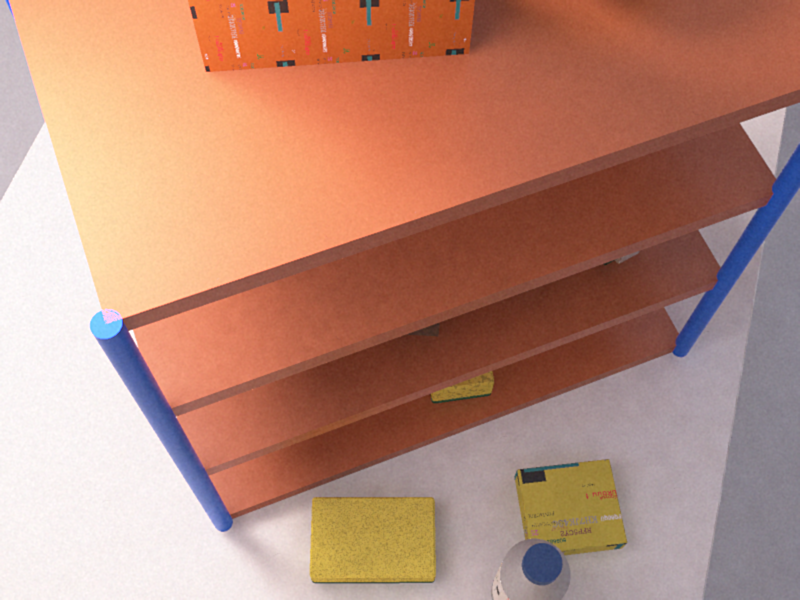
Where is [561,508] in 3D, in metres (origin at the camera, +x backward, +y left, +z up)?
(-0.916, -0.144, -0.186)

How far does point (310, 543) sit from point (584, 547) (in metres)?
0.241

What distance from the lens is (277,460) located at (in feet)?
3.090

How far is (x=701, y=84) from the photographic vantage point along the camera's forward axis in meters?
0.615

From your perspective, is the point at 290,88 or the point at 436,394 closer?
the point at 290,88

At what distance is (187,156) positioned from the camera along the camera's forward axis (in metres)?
0.589

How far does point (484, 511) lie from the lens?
3.084 ft

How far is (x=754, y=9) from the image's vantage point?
0.641 m

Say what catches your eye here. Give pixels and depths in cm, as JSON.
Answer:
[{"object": "box", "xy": [571, 506], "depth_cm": 91.7}, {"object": "sponge", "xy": [373, 540], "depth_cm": 90.0}]

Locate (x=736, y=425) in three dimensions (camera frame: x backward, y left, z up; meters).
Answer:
(-1.845, -0.605, -0.225)

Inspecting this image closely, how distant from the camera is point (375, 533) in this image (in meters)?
0.902

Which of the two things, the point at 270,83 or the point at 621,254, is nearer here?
the point at 270,83

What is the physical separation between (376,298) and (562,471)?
0.320 m

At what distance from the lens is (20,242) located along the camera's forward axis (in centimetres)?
105.7

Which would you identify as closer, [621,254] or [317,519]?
[621,254]

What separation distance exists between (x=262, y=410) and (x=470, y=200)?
1.034ft

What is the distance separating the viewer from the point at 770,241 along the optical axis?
6.599 ft

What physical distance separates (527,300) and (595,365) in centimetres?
16.2
